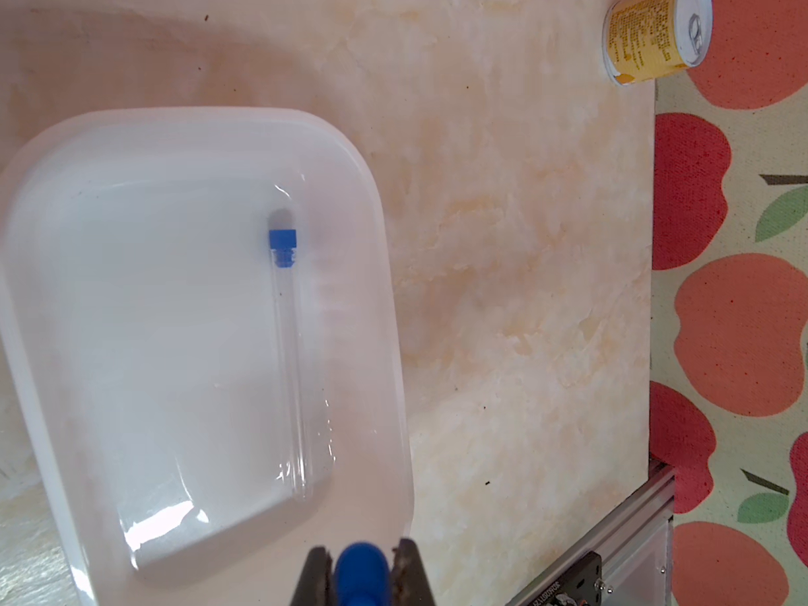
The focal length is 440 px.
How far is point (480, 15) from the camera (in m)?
0.340
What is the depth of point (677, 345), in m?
0.601
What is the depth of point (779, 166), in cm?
48.7
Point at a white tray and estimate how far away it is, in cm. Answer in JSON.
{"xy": [10, 309], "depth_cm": 14.6}
